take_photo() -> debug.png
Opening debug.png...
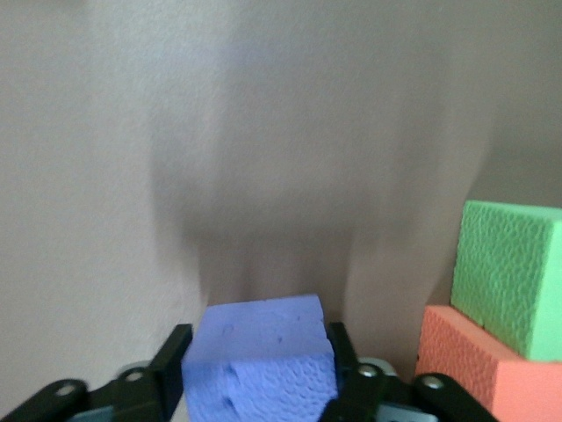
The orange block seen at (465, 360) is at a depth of 6.1 in.
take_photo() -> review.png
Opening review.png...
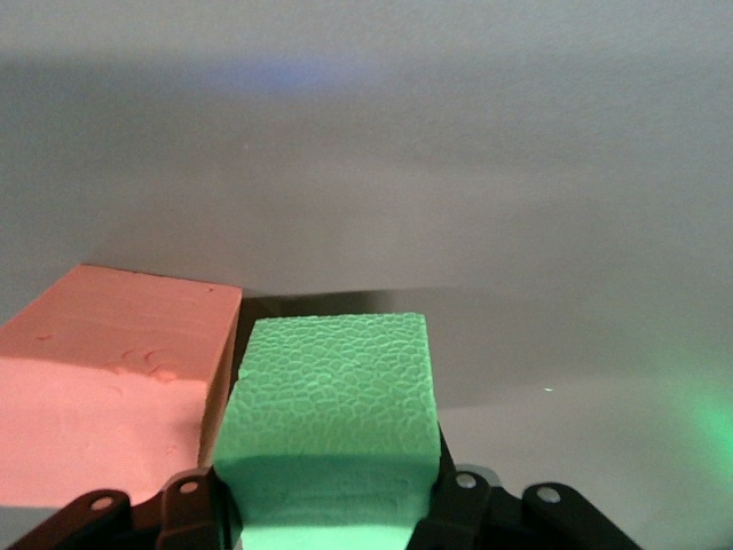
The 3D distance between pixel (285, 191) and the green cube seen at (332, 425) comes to 3.3 in.
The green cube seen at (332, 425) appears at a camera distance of 4.6 in.
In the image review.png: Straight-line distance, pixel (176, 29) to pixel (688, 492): 15.4 in.
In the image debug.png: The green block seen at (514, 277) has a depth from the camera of 5.8 in.
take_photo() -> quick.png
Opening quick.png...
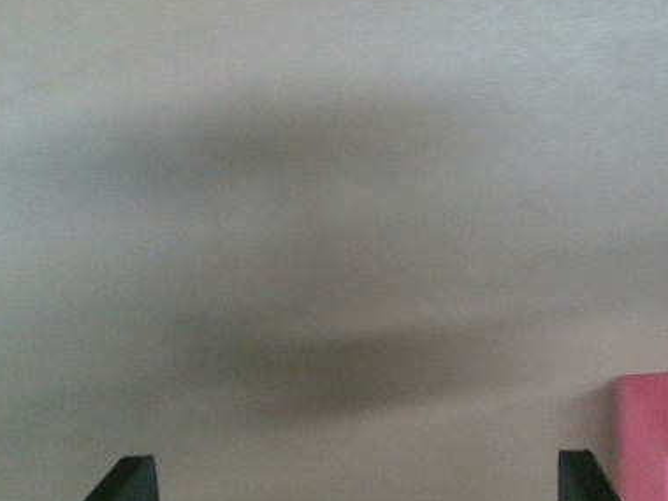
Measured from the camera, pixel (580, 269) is 9.9 in away.
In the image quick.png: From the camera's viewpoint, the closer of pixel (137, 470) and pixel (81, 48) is pixel (137, 470).
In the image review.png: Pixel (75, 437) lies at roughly 5.2 in from the camera.
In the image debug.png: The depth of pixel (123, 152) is 6.4 in.
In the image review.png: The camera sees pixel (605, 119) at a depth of 6.1 in.
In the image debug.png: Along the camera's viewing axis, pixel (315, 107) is 6.7 in out.
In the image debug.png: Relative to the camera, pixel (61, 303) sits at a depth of 6.7 in.
